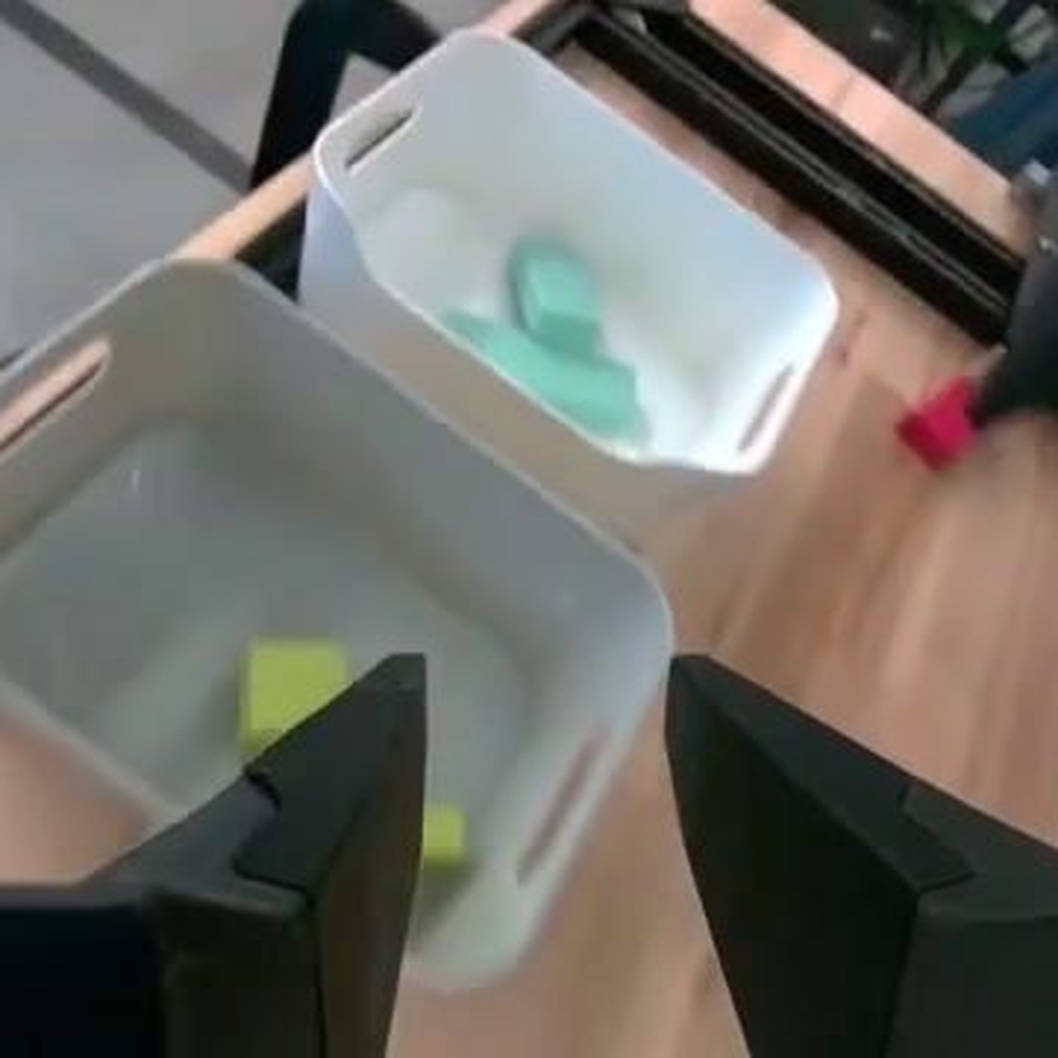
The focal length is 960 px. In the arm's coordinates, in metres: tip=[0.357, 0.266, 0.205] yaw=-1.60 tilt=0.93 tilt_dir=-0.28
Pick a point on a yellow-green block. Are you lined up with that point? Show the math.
Yellow-green block: pixel (298, 665)
Where the gripper would land if lowered straight down: (283, 952)
Gap right in the picture ≈ -0.008 m
Gap up in the picture ≈ 0.080 m
Picture right, in the arm's axes = (cos(yaw), sin(yaw)) = (cos(-1.60), sin(-1.60)) = (-0.029, -1.000)
Picture up, in the arm's axes = (-sin(yaw), cos(yaw)) = (1.000, -0.029)
Move = gap right × picture right + gap up × picture up = -0.008 × (-0.029, -1.000) + 0.080 × (1.000, -0.029) = (0.080, 0.006) m
Goal = tip + move = (0.357, 0.266) + (0.080, 0.006) = (0.437, 0.272) m
Length of the move = √(0.080² + 0.006²) = 0.080 m
Lined up (within 0.02 m)? 0.080 ≥ 0.02, so no
